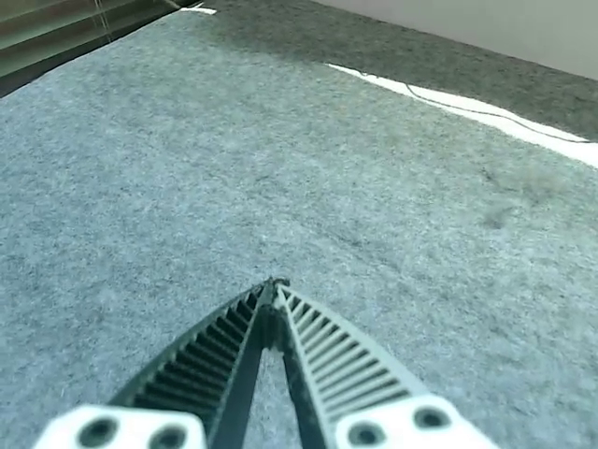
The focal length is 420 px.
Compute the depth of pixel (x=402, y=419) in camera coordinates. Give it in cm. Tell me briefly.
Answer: Seen from the camera, pixel (x=402, y=419) lies at a depth of 7.5 cm.
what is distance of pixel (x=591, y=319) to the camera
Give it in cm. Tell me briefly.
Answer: From where the picture was taken, pixel (x=591, y=319) is about 23.3 cm away.
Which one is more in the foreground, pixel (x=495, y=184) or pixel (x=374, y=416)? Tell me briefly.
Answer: Of the two, pixel (x=495, y=184) and pixel (x=374, y=416), the one nearest the camera is pixel (x=374, y=416).
